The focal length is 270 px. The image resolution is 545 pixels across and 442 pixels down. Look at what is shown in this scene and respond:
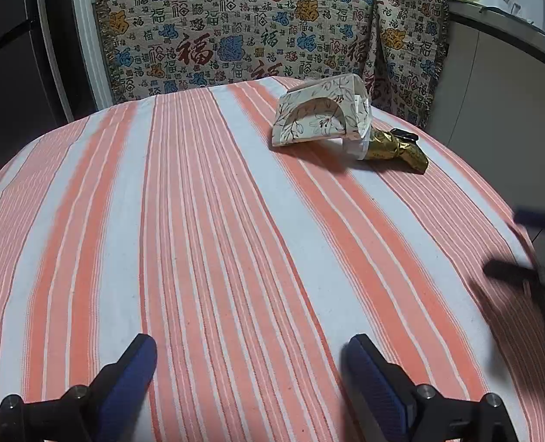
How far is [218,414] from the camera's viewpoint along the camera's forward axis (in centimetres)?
8.5

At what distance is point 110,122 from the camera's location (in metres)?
0.304

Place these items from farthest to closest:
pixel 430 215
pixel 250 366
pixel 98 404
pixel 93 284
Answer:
pixel 430 215, pixel 93 284, pixel 250 366, pixel 98 404

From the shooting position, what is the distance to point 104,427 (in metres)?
0.050

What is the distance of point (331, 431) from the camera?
3.21 inches

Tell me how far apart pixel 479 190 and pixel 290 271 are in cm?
23.3

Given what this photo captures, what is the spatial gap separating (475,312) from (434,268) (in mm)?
40

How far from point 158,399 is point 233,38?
0.981 metres

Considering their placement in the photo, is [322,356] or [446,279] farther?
[446,279]

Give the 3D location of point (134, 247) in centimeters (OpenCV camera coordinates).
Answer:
(-8.3, 1.4, 14.7)

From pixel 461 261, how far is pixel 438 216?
0.147 feet

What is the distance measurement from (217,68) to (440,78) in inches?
29.69

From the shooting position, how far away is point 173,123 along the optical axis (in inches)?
11.08

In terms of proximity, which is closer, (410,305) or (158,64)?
(410,305)

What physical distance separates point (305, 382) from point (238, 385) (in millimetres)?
29

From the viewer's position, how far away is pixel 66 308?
0.370ft

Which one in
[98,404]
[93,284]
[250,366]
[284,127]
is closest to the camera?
[98,404]

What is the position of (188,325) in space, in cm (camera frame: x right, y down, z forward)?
(-3.9, 4.8, 11.4)

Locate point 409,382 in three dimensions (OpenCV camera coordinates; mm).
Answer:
(48, 52, 70)

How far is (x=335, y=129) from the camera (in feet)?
0.650

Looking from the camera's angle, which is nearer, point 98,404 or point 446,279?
point 98,404

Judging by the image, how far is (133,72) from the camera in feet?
2.460

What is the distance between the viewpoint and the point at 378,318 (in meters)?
0.121
